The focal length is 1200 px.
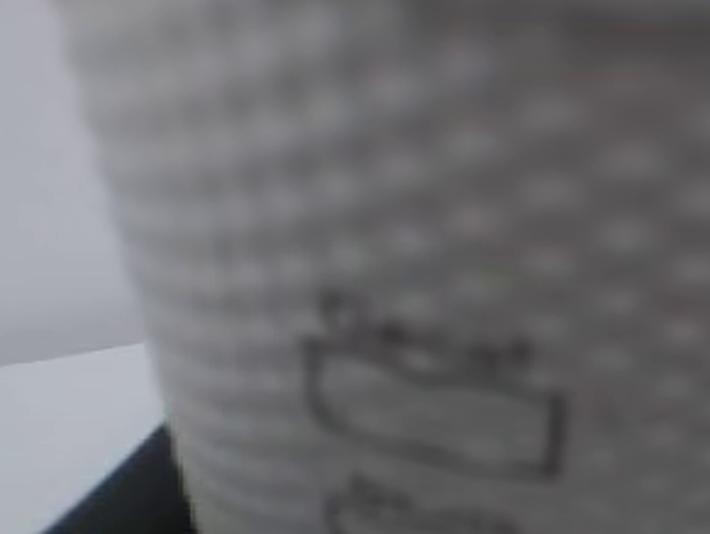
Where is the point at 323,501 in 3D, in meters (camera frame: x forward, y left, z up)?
(0.066, 0.002, -0.012)

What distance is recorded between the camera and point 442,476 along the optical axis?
0.060m

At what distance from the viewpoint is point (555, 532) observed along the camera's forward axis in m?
0.062

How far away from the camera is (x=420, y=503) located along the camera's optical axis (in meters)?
0.062

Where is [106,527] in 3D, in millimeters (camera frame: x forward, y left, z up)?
(96, 18, -19)

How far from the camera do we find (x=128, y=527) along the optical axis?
95 mm

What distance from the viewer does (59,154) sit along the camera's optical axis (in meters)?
0.387

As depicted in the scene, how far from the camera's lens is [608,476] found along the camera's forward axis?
2.28 inches

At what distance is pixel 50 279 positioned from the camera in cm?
41.8

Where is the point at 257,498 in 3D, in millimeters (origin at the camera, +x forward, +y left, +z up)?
(72, 5, -13)

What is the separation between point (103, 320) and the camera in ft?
1.419

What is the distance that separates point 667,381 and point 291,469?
0.074ft

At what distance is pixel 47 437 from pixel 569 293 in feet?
1.164

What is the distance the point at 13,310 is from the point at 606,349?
39.4 cm

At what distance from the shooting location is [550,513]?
0.198 feet
